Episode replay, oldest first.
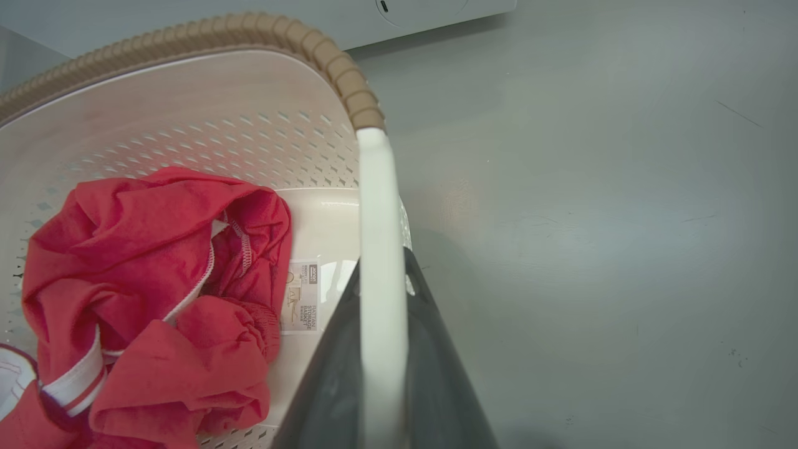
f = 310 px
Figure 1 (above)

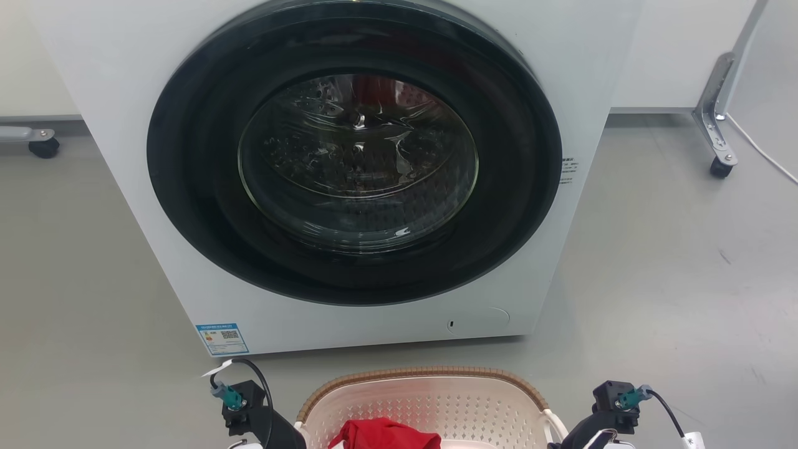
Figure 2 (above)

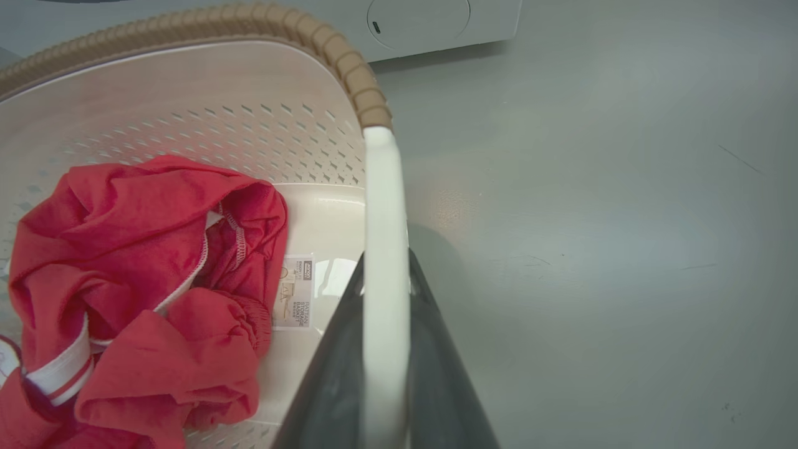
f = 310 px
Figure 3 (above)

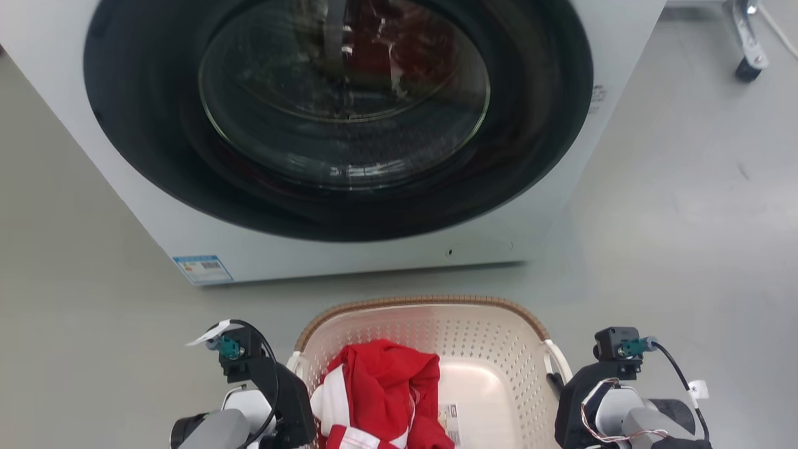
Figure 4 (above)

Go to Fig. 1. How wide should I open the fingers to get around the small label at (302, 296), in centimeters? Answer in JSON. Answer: {"answer_cm": 2.5}
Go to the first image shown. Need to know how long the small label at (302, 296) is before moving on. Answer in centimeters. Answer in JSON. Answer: {"answer_cm": 4.9}
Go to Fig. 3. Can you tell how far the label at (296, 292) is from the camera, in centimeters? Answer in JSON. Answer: {"answer_cm": 21.8}
